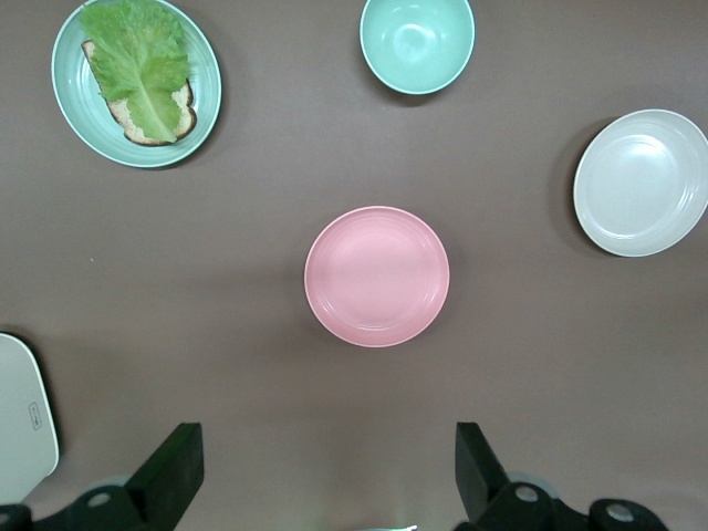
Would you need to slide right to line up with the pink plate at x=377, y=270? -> yes
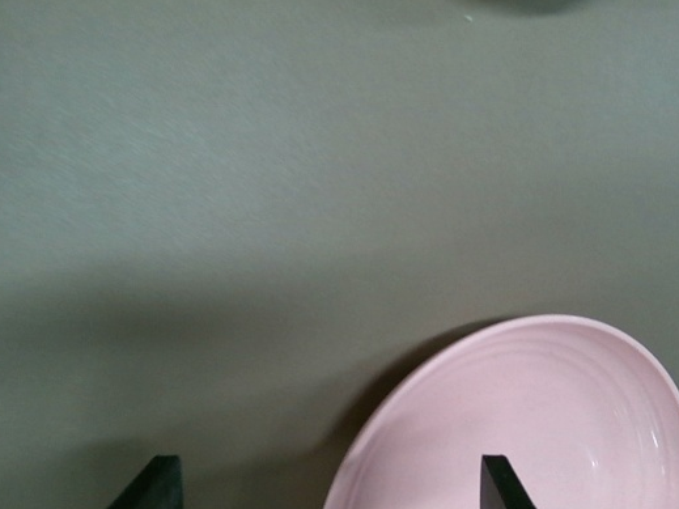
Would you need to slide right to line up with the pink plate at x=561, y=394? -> yes
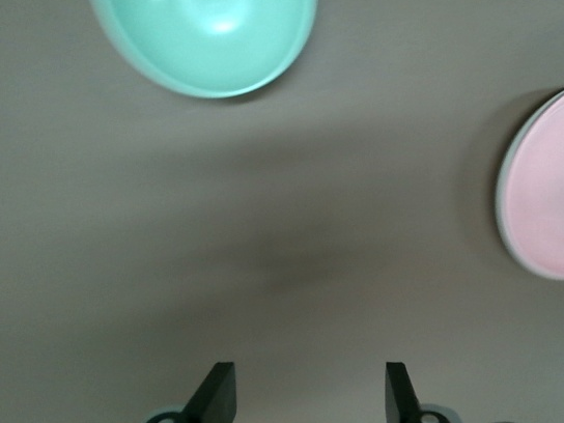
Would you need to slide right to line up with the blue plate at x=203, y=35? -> no
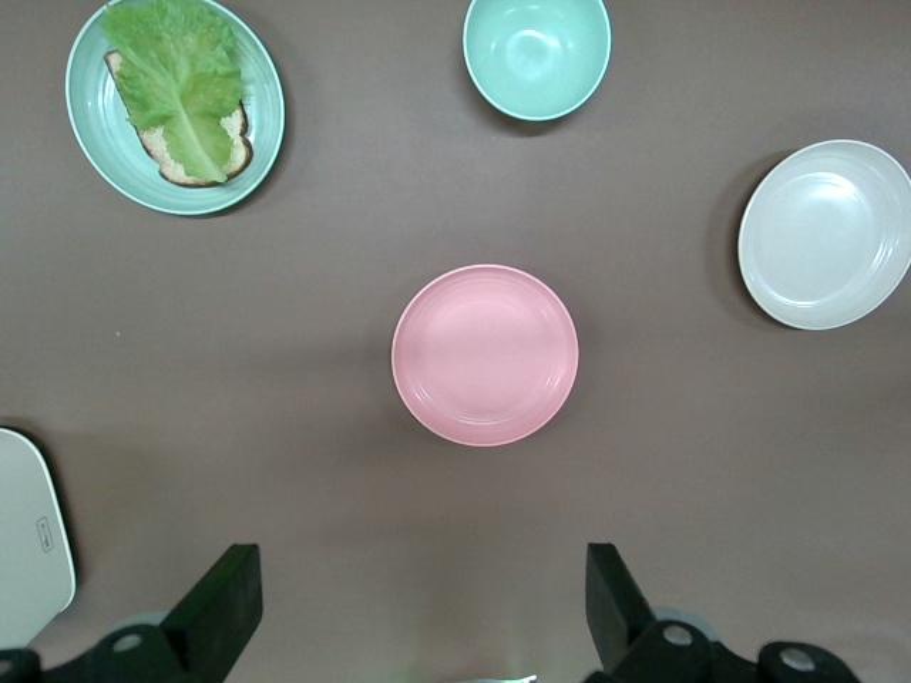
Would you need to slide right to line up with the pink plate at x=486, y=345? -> yes
